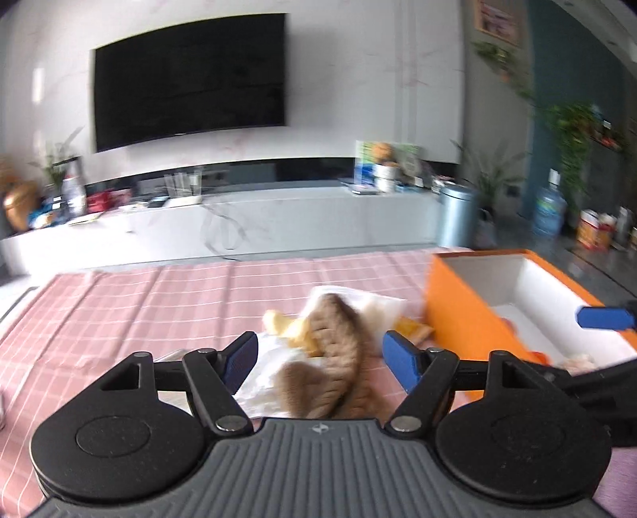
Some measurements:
- Depth reading at the pink checked tablecloth located at (120, 319) (meters)?
= 0.43
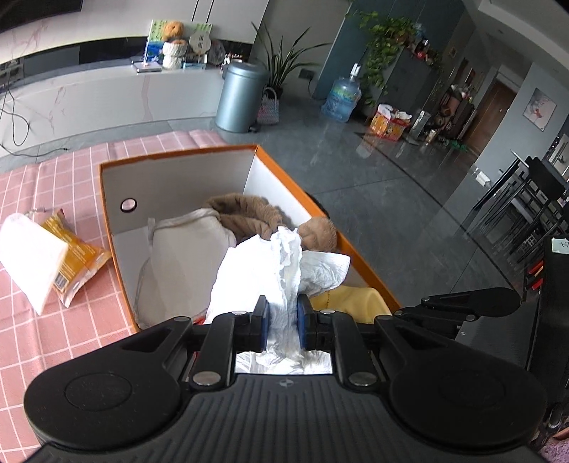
- Depth reading at the cream pouch located at (189, 249) (meters)?
= 0.30
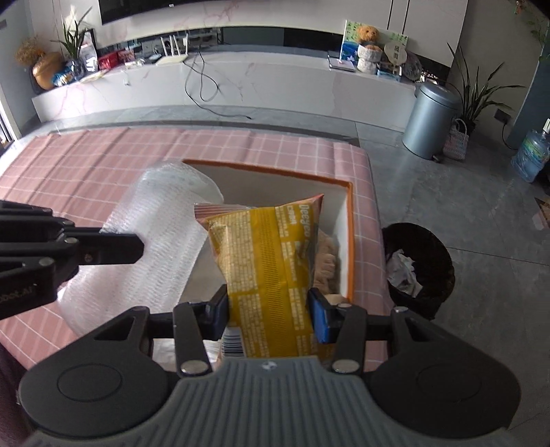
- Depth reading at the black wastebasket located at (418, 272) (meters)?
= 0.64
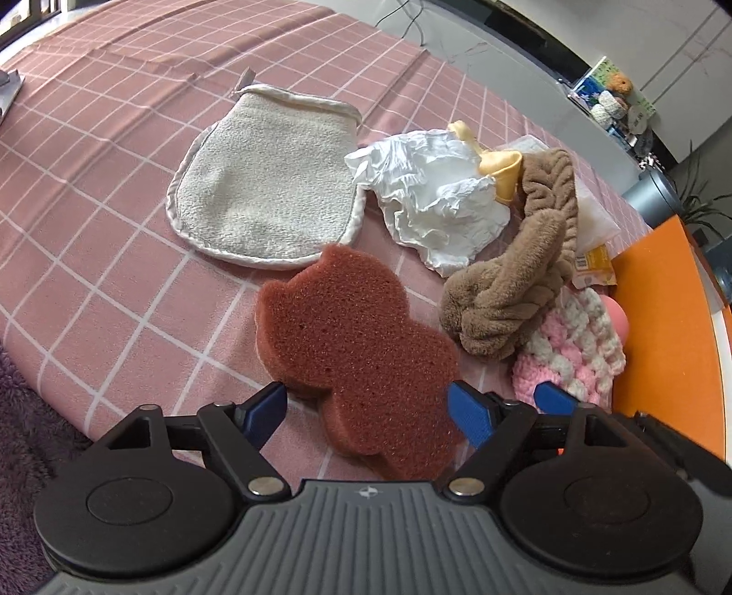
- Depth reading at point (389, 185) (meters)?
= 0.22
